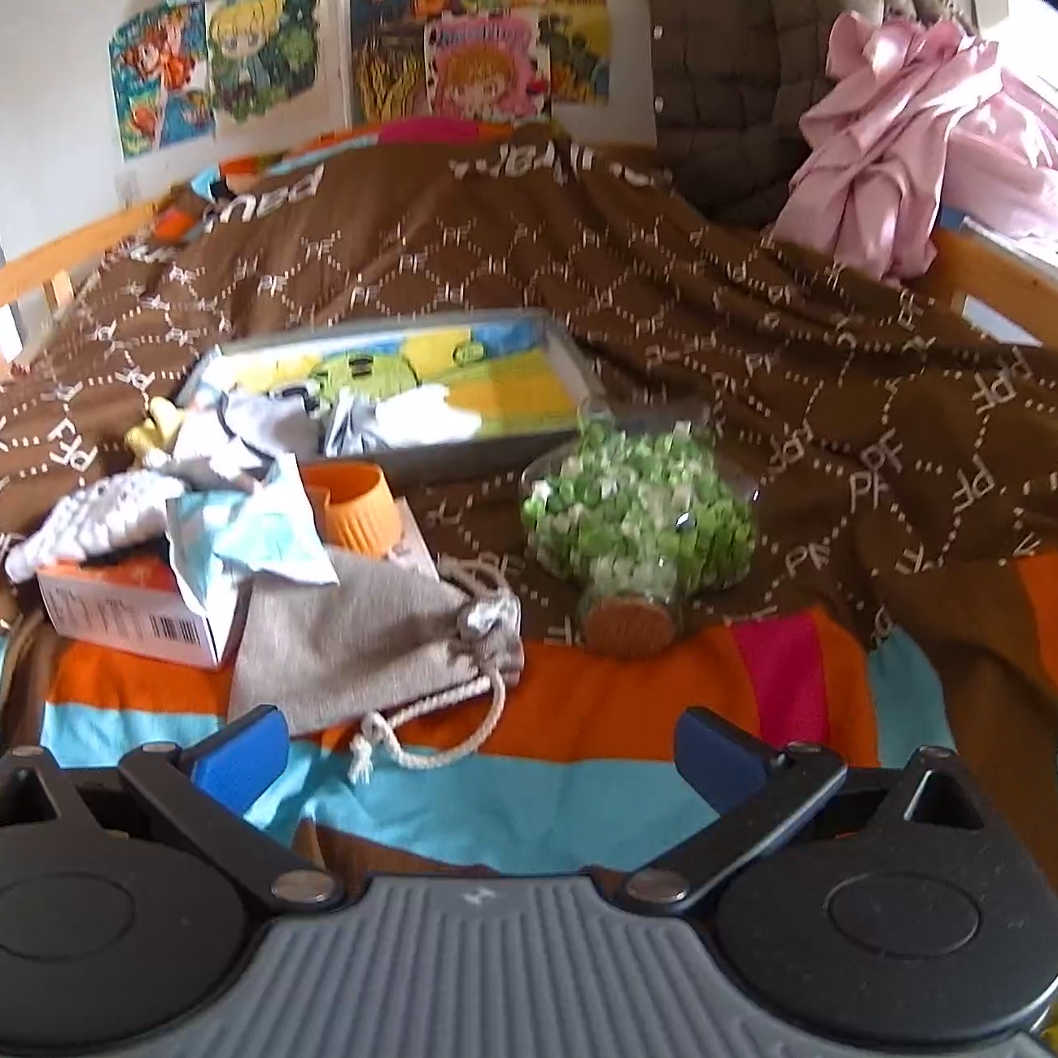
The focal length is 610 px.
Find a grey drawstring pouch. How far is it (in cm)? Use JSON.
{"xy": [390, 644], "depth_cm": 28.3}
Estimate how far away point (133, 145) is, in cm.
95.9
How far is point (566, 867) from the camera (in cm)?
22.4
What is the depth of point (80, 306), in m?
0.628
